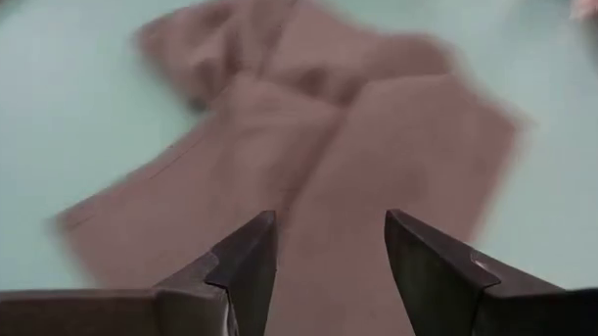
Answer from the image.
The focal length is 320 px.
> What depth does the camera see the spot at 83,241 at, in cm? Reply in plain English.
Maybe 22.1 cm.
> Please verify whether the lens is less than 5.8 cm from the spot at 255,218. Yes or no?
No.
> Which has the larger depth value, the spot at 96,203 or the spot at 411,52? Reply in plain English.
It would be the spot at 411,52.
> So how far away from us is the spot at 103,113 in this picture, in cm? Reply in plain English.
The camera is 29.8 cm from the spot at 103,113.
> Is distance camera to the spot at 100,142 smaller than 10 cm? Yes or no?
No.
